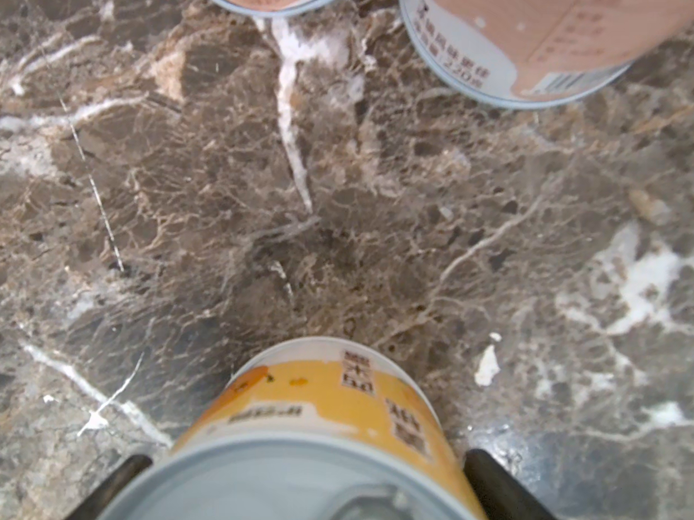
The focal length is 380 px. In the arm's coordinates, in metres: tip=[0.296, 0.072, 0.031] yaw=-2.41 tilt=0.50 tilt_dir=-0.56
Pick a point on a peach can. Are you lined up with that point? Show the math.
Peach can: at (533, 10)
Spot straight below the gripper: (314, 433)
Error right in the image ≈ 0.049 m
Error up in the image ≈ 0.095 m
Image right, in the arm's axes = (cos(yaw), sin(yaw)) = (cos(-2.41), sin(-2.41)) = (-0.744, -0.668)
Image up, in the arm's axes = (-sin(yaw), cos(yaw)) = (0.668, -0.744)
Move = error right × image right + error up × image up = 0.049 × (-0.744, -0.668) + 0.095 × (0.668, -0.744) = (0.027, -0.103) m
New position = tip + move = (0.296, 0.072) + (0.027, -0.103) = (0.323, -0.031) m
Distance to move = √(0.027² + (-0.103)²) = 0.106 m
Lined up (within 0.02 m)? 0.106 ≥ 0.02, so no
